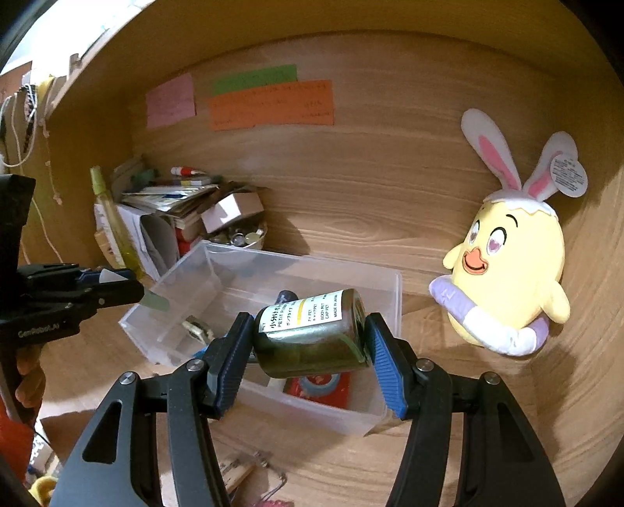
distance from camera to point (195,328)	245 mm.
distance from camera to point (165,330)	245 mm.
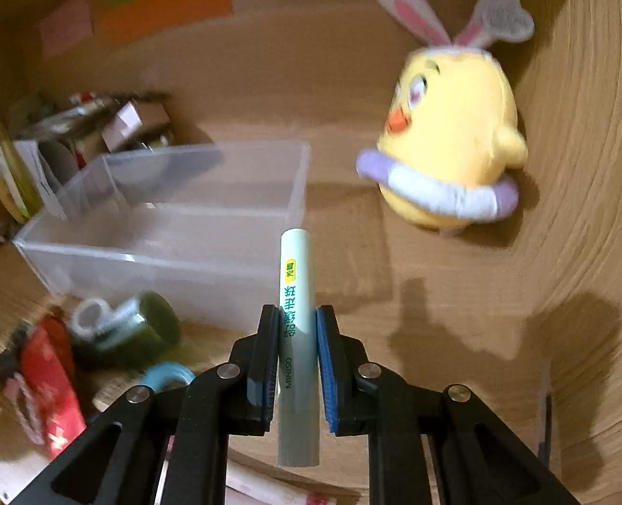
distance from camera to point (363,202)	319 mm.
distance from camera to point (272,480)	122 mm.
